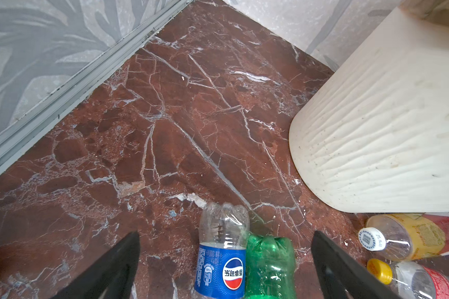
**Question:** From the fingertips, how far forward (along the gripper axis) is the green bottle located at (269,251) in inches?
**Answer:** 3 inches.

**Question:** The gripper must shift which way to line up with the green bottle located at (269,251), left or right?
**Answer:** Right.

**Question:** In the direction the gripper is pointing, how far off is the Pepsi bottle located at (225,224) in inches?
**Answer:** 3 inches.

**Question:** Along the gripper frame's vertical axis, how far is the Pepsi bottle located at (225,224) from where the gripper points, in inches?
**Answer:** Down by 3 inches.

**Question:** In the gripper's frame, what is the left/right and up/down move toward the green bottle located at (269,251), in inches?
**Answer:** Right by 2 inches / down by 4 inches.

